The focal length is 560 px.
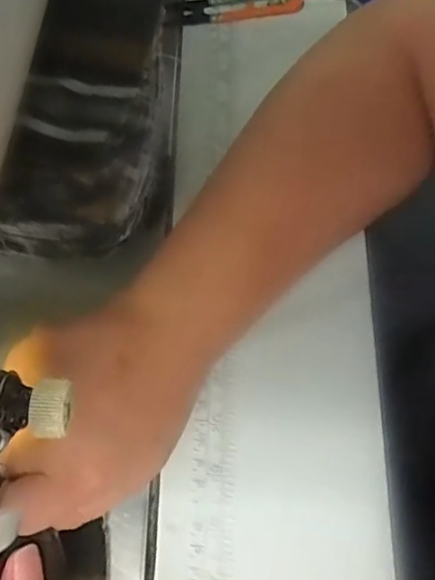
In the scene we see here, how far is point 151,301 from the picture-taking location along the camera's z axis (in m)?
0.281

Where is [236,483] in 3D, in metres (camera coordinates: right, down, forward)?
(0.009, 0.099, 0.308)

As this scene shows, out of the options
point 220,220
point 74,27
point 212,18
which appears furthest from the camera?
point 212,18

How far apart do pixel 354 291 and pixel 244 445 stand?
0.337 ft

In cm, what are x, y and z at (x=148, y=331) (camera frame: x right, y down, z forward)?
(-3.4, 1.9, 27.4)

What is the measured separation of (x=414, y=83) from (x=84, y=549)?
0.288 metres

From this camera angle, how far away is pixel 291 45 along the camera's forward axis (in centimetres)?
37.8

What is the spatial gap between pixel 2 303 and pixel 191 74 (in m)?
0.197

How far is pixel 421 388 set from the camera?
45.3 centimetres

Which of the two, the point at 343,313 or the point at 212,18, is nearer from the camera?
the point at 343,313

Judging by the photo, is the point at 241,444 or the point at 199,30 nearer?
the point at 241,444

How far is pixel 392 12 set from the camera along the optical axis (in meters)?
0.287

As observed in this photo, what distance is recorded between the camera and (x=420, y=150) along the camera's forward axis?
29.5 centimetres

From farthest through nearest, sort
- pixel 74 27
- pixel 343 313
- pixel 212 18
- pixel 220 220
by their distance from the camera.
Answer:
pixel 212 18, pixel 343 313, pixel 220 220, pixel 74 27

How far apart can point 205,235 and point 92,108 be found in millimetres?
86

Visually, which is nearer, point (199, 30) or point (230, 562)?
point (230, 562)

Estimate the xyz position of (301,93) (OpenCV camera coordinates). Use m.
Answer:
(0.044, -0.104, 0.292)

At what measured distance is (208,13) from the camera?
38.3 centimetres

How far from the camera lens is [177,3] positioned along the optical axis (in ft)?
1.251

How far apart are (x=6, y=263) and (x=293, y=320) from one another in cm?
16.6

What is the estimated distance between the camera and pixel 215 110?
0.369 m

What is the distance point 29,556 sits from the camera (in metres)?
0.257

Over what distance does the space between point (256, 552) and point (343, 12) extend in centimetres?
34.2
